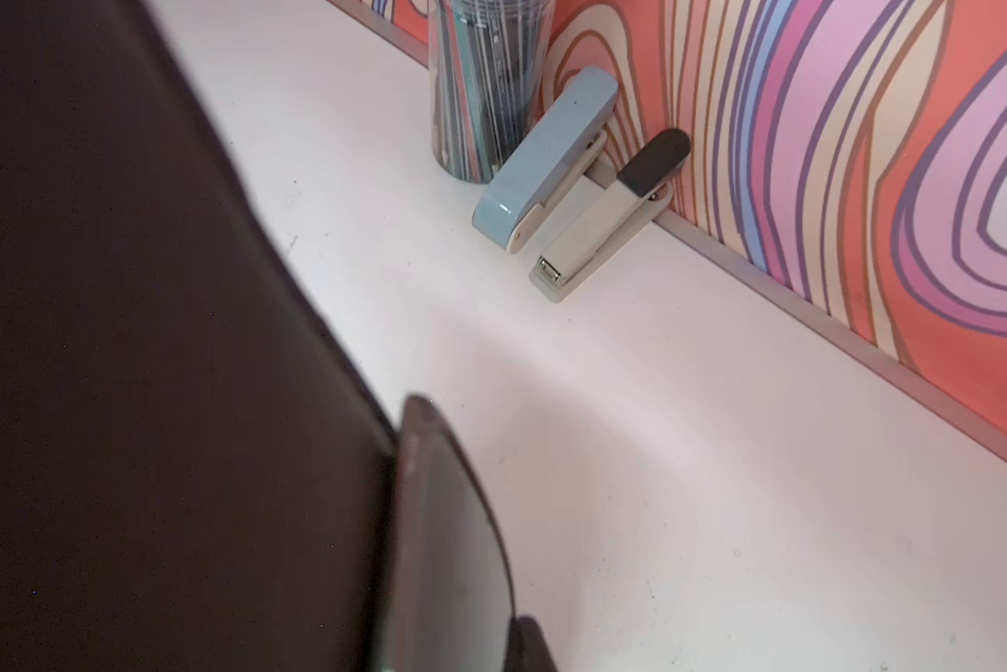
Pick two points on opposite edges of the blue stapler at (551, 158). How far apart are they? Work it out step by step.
Physical size: about 15.5 cm
Edges: (489, 237), (615, 80)
Size in pixels = sqrt((615 - 489)^2 + (237 - 80)^2) = 201 px
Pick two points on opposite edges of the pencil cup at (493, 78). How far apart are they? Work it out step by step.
Physical size: about 8.2 cm
Edges: (430, 74), (539, 82)
Size in pixels = sqrt((539 - 430)^2 + (82 - 74)^2) = 109 px
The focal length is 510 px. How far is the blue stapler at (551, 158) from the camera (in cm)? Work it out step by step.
Depth = focal length * physical size / size in pixels = 510 * 15.5 / 201 = 39.3 cm
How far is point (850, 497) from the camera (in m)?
0.362
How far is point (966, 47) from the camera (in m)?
0.282
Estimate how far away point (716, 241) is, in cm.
45.4
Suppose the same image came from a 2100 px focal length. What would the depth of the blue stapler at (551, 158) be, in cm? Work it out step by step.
Depth = focal length * physical size / size in pixels = 2100 * 15.5 / 201 = 161.9 cm
